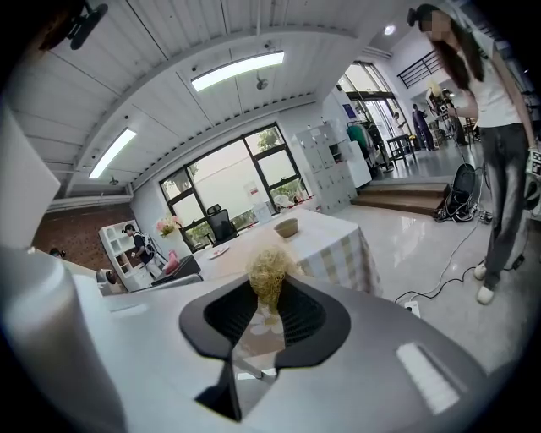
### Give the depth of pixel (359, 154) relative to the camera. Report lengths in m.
around 2.40 m

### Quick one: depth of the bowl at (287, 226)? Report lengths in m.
around 0.57 m

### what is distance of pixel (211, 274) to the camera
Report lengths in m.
around 0.48 m

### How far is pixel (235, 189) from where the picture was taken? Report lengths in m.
around 3.08 m

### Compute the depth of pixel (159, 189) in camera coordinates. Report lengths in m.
around 2.75 m

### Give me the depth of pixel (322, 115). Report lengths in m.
around 2.69 m

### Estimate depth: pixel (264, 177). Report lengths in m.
around 3.08 m

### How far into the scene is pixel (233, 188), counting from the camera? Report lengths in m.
around 3.07 m

